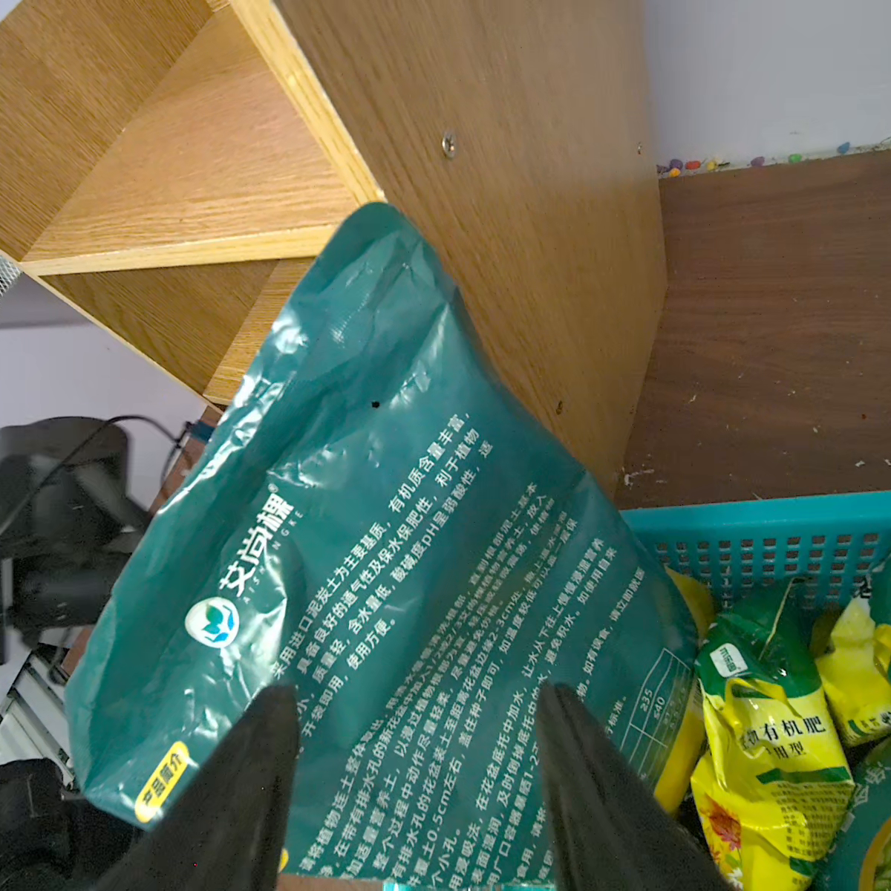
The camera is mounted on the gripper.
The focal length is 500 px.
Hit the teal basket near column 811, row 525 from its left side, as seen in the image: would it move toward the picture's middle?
no

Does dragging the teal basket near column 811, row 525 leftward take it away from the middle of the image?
no

